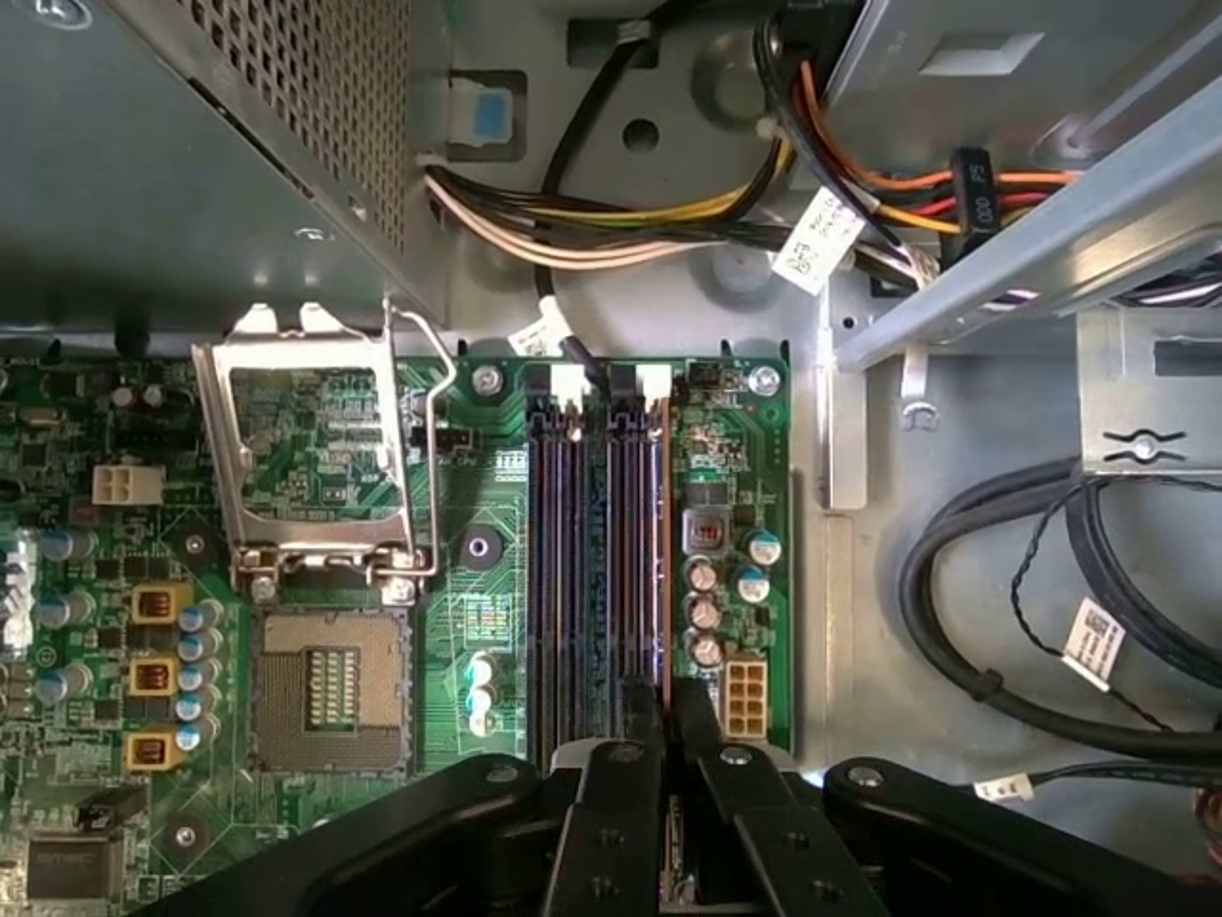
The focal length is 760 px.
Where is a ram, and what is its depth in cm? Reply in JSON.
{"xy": [657, 661], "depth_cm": 18.2}
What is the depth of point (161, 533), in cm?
19.7
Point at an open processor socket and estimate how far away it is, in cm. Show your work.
Location: (335, 677)
Edge pixels: (331, 614), (331, 770)
Span in the image = 770 - 614 = 156 px
Real span: about 4.0 cm
Distance from the camera = focal length * real span / span in the image = 760 * 4.0 / 156 = 19.5 cm
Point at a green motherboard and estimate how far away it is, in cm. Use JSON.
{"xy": [497, 575], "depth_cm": 19.6}
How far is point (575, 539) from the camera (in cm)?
19.0
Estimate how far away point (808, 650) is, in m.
0.204
